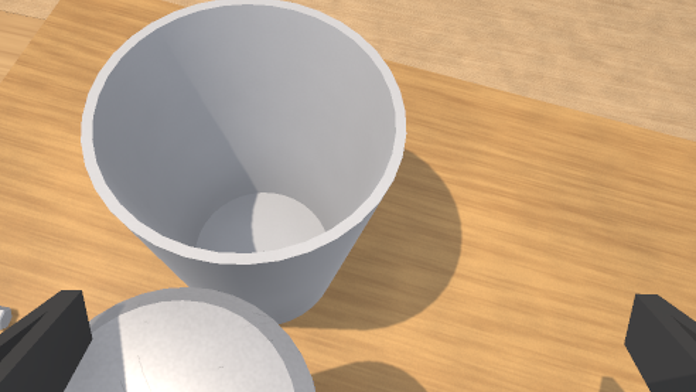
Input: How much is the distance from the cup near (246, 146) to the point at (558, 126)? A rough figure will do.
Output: 16 cm or so.
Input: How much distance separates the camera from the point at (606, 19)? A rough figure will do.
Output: 154 cm from the camera.
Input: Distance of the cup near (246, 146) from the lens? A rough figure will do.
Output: 24 cm.
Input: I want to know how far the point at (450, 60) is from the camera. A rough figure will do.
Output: About 143 cm.
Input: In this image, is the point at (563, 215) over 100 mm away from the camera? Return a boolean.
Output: true
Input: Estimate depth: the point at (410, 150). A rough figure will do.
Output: 29 cm.
